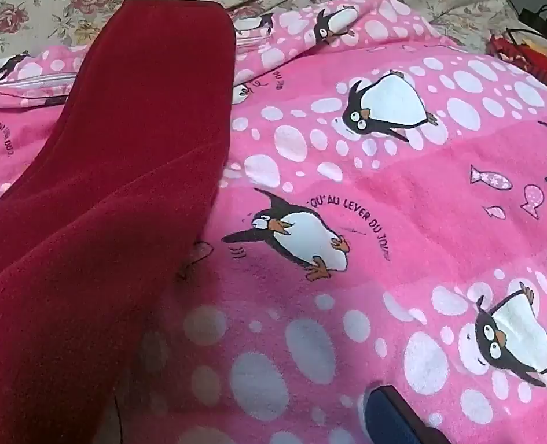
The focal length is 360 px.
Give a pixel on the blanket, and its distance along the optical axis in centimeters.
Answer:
(410,237), 15.2 centimeters

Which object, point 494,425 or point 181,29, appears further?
point 181,29

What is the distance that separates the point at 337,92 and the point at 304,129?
39 mm

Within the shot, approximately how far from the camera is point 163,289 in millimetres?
111

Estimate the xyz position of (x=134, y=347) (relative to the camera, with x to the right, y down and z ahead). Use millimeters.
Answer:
(-40, 36, 92)

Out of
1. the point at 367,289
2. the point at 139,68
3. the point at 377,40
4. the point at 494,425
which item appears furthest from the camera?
the point at 377,40

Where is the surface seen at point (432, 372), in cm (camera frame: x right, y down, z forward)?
(5.6, 4.7, 10.6)

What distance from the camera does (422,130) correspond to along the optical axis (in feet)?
0.60

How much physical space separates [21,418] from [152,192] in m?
0.10

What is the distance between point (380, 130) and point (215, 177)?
0.307 feet

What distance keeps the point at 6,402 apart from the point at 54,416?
0.042 feet

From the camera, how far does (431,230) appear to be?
15.6 centimetres

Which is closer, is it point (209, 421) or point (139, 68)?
point (209, 421)

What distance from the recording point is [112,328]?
88 mm

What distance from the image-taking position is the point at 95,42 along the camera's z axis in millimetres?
191

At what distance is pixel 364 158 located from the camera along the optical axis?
184 mm

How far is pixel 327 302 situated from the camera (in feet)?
0.40

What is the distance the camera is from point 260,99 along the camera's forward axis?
217mm
